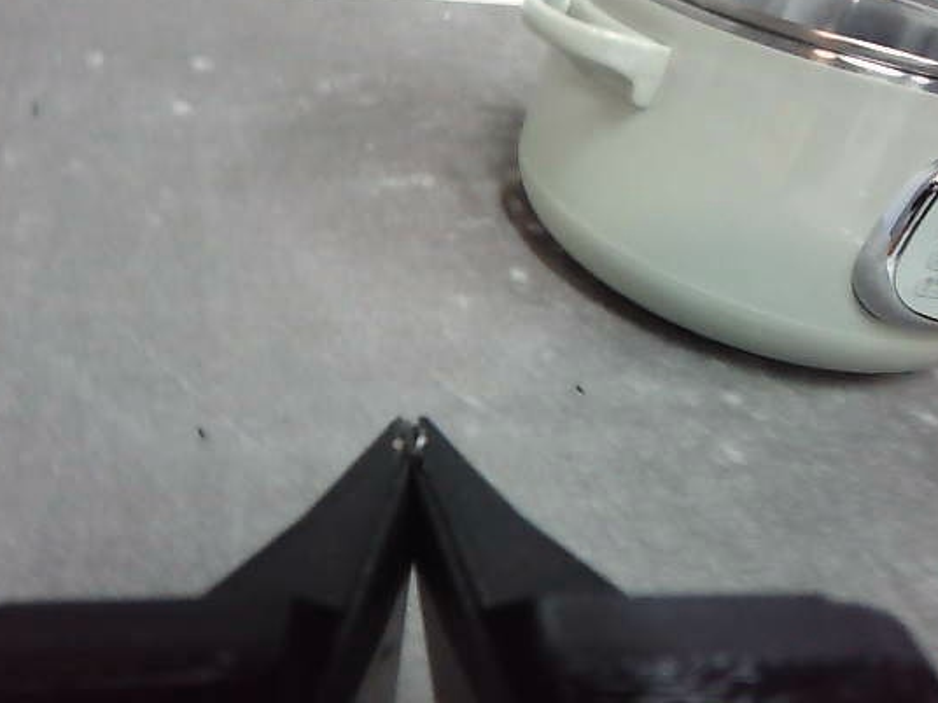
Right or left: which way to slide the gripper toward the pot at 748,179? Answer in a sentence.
To line up with the pot at 748,179, the gripper must shift right.

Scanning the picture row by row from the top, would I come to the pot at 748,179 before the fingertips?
Yes.

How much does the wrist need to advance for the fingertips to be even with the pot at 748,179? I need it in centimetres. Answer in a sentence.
The gripper's remaining advance to be level with the pot at 748,179 is 17.2 centimetres.

